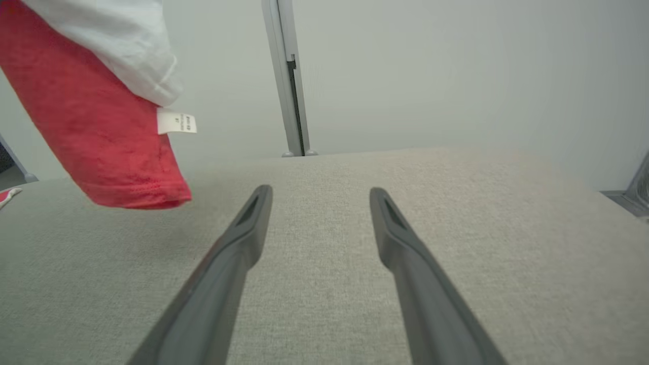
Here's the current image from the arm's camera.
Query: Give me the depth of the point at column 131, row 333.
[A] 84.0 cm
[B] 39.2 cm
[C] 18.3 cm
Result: C
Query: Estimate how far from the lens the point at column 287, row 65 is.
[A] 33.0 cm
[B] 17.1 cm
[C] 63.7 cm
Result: C
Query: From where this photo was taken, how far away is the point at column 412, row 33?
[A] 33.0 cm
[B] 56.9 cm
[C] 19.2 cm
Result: B
